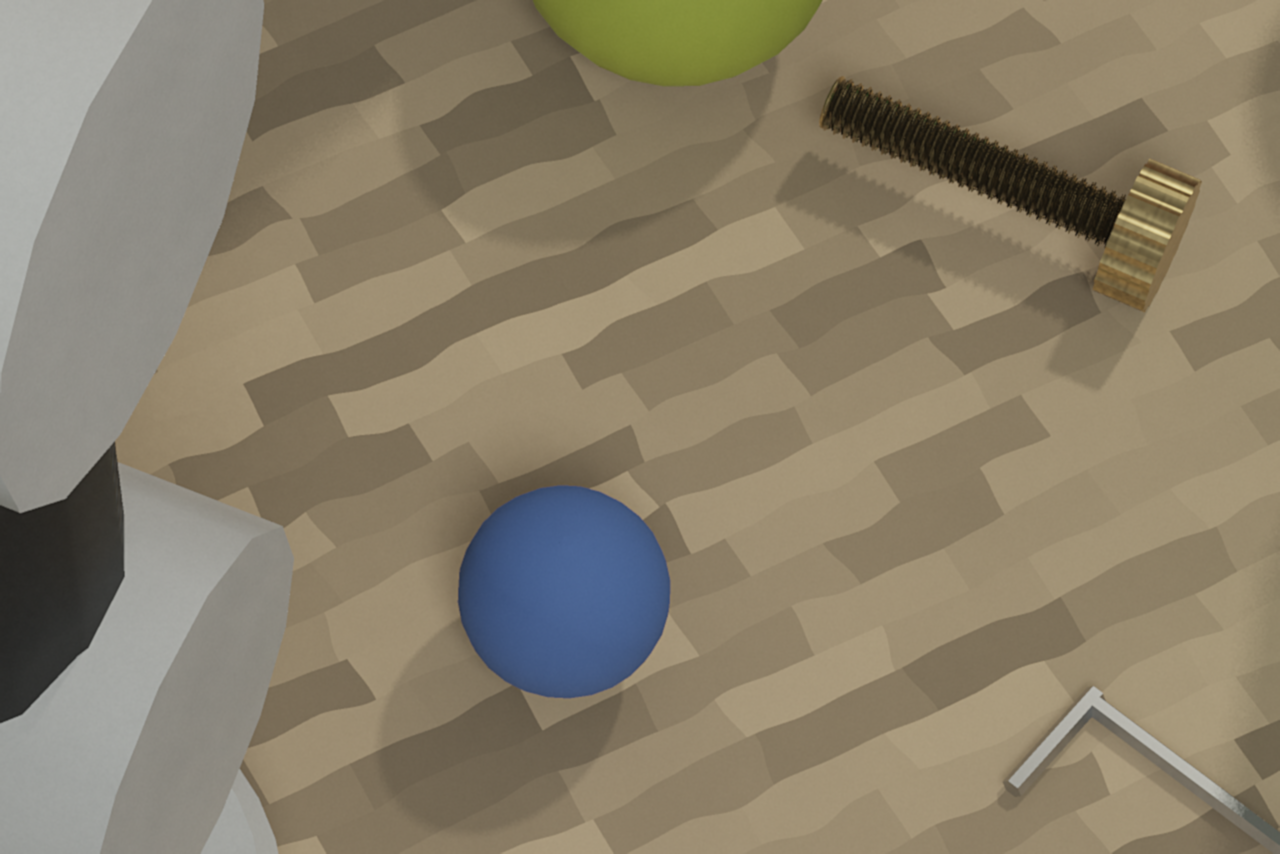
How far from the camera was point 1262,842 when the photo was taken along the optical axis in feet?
2.60

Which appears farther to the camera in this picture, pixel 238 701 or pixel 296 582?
pixel 296 582

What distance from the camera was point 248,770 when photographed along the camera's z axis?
793 millimetres

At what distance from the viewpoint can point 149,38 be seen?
0.50 metres

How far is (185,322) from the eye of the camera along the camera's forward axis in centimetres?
84.2

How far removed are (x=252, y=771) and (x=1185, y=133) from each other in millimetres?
239

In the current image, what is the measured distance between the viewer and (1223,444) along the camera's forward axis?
0.84 m

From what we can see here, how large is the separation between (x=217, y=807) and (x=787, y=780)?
0.487 ft

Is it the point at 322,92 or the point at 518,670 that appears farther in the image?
the point at 322,92

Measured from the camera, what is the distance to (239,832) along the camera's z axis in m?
0.75

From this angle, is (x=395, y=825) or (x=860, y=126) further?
(x=860, y=126)

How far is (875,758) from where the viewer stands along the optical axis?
0.80 metres

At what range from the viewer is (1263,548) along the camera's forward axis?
82.9cm

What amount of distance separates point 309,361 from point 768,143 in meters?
0.11

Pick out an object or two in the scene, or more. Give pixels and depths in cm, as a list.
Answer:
- bolt (1033, 187): 84.7 cm

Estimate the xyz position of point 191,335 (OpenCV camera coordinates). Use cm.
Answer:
(-8.9, -1.8, 84.0)

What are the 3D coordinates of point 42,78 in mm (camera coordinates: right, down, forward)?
(-69, -40, 488)

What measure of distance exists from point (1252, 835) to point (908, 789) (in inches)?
2.55
